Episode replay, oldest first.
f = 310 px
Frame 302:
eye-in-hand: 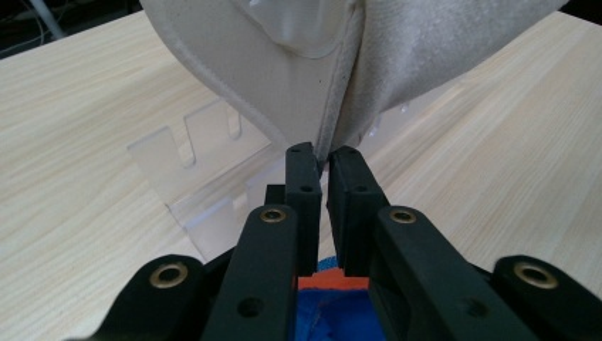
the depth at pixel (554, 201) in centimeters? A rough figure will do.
23
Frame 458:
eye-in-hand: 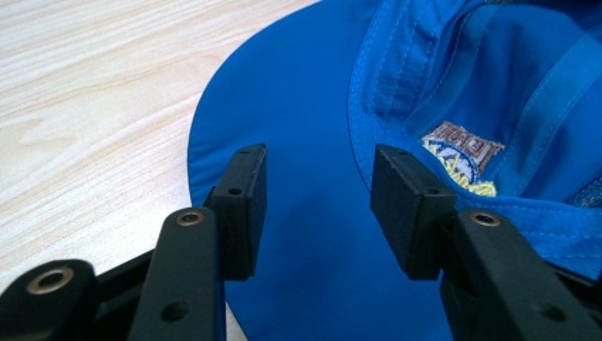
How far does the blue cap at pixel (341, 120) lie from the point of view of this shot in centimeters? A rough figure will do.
13
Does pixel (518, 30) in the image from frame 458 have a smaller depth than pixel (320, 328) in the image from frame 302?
yep
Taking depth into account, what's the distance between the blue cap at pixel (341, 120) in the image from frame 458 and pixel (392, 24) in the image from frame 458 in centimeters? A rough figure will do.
4
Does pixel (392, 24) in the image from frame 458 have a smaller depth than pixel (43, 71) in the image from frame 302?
yep
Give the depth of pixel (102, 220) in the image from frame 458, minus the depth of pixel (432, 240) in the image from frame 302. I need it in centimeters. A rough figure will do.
6
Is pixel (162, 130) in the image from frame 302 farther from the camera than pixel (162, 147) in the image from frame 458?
yep
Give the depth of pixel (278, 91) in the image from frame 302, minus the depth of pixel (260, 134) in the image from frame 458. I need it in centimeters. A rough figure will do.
4
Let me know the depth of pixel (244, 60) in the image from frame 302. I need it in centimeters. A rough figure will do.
16
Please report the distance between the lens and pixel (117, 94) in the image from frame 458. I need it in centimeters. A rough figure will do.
16
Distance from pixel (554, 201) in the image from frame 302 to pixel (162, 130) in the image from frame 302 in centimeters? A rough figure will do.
28
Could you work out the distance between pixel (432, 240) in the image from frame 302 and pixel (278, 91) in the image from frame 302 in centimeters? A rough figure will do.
12
